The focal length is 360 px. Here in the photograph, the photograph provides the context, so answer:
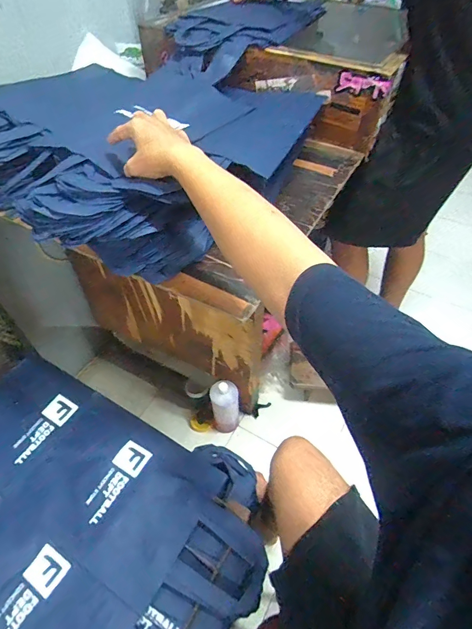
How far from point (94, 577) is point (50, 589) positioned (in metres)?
0.070

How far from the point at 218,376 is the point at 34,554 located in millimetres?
604

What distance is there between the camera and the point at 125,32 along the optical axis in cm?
92.7

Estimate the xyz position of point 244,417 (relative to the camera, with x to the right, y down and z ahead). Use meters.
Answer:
(0.030, 0.348, 1.233)

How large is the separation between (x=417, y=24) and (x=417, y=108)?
142mm

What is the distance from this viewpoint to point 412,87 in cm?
74.0

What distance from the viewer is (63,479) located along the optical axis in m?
0.696

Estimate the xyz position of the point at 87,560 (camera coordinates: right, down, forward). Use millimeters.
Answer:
(-253, 419, 621)

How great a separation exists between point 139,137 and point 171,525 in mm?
625

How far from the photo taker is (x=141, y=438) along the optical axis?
0.745 m

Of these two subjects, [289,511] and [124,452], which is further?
[124,452]

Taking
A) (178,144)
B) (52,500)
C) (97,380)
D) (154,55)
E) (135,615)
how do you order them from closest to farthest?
(178,144)
(135,615)
(52,500)
(154,55)
(97,380)

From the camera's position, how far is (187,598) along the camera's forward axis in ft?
1.920

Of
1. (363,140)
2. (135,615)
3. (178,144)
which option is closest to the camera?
(178,144)

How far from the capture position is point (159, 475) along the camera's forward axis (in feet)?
2.305

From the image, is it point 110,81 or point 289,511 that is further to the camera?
point 110,81

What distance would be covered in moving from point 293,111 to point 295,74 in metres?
0.129

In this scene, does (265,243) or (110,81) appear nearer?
(265,243)

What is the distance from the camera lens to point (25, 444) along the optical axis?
755 mm

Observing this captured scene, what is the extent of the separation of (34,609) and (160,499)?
0.241 m

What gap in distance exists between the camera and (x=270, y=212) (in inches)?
14.80

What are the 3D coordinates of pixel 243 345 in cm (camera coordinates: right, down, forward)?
(1.9, 7.8, 91.4)

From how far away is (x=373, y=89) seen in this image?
2.286ft
